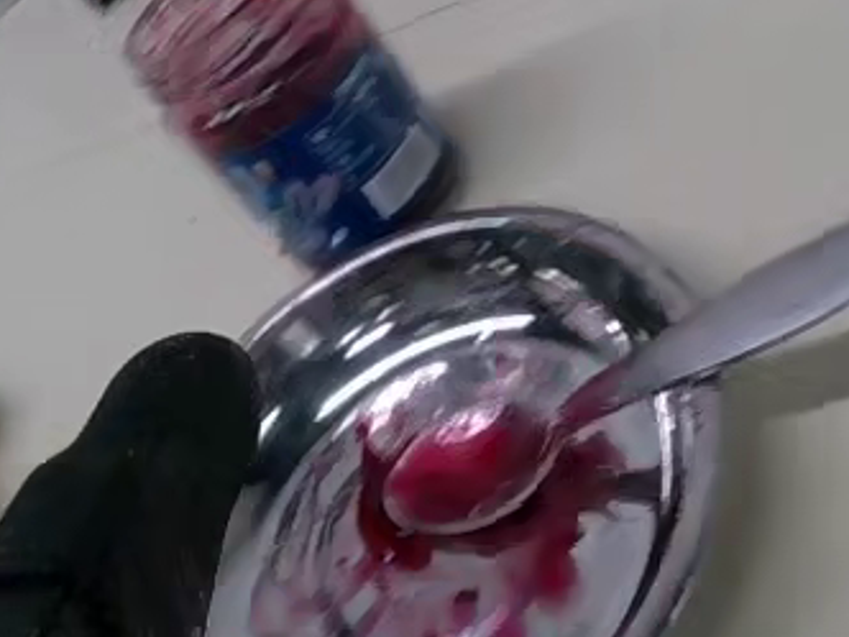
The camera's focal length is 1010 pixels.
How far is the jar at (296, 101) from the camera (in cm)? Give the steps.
True size ~ 5.4 cm
Opposite edges: (211, 161), (379, 44)
Apparent size = sqrt((379 - 211)**2 + (161 - 44)**2) = 205 px
Distance from the camera = focal length * true size / apparent size = 1010 * 5.4 / 205 = 26.6 cm
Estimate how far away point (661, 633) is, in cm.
16.1
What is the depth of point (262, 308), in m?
0.30
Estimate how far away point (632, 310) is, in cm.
20.4
